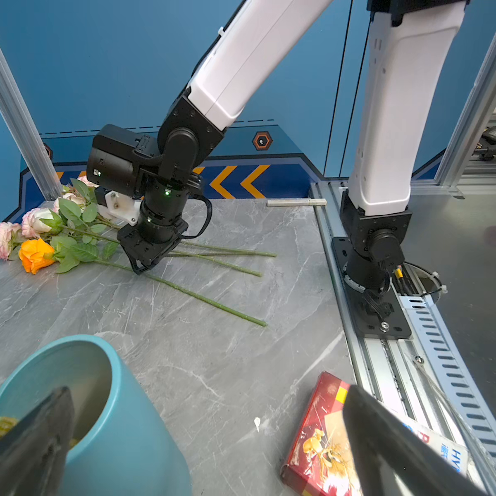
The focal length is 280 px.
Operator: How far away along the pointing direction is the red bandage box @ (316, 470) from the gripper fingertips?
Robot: 3.0 in
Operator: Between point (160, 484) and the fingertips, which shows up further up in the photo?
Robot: the fingertips
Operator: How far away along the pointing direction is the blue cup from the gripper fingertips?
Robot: 1.1 in
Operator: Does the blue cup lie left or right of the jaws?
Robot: left
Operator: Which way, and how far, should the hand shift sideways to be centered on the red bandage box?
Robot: right by 3.9 in
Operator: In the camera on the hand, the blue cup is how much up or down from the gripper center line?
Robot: down by 3.3 in
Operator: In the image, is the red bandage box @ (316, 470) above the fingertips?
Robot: no
